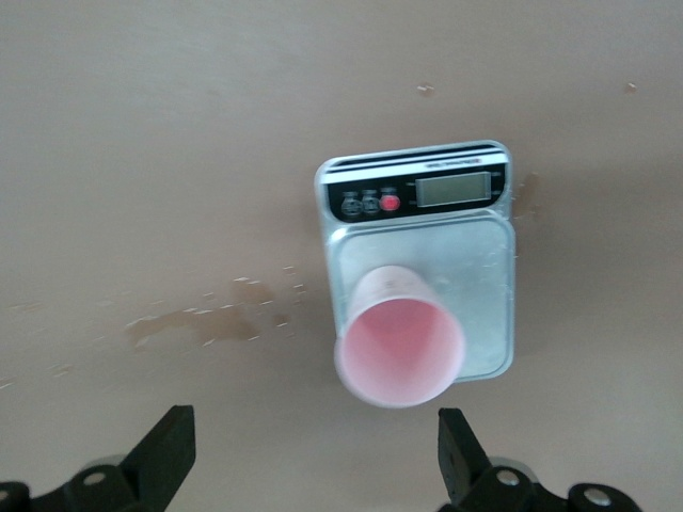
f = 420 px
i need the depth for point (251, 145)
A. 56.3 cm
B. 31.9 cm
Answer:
B
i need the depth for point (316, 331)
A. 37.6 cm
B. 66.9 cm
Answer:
A
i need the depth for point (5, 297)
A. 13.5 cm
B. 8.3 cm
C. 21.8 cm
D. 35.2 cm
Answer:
D
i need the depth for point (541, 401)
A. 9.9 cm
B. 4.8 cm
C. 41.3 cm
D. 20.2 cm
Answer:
C
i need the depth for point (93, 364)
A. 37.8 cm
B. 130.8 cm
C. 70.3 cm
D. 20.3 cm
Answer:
A
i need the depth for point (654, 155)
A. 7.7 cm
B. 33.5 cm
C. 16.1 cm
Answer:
B
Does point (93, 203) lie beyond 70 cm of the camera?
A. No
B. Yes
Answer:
A
